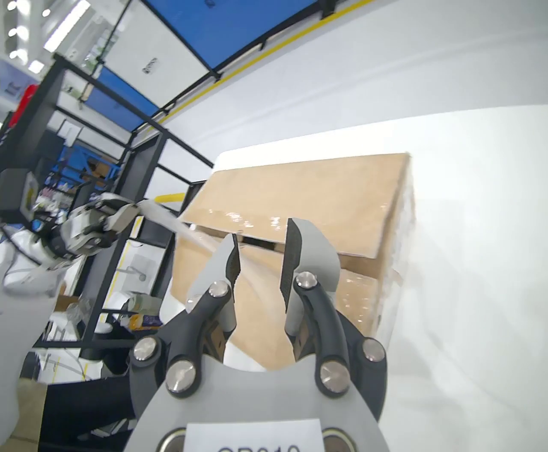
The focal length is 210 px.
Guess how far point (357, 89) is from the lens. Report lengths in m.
1.223 m
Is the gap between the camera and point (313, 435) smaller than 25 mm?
no
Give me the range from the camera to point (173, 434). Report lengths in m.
0.047 m
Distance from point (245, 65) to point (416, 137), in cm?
233.8 cm
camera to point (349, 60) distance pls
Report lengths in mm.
1343 mm
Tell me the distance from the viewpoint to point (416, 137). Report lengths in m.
0.340 m
